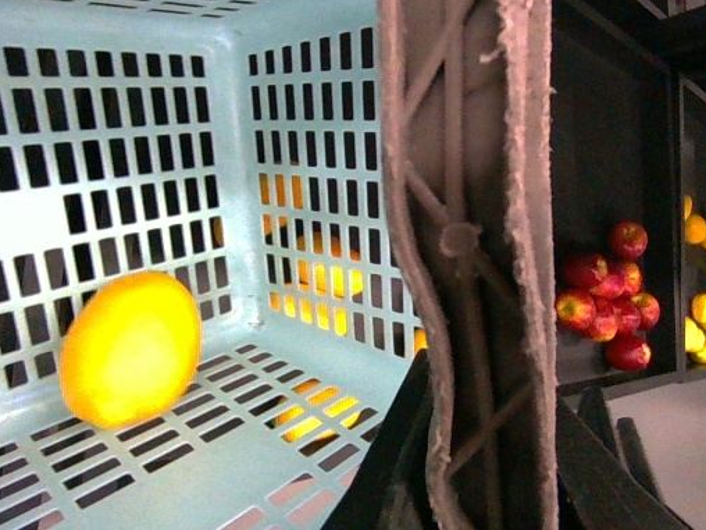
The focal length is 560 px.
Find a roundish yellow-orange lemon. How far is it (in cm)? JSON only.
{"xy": [131, 348], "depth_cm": 27.2}
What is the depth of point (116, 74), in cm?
29.1
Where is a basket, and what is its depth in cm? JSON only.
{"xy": [93, 116], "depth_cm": 28.7}
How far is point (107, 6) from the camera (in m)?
0.275
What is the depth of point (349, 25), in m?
0.274
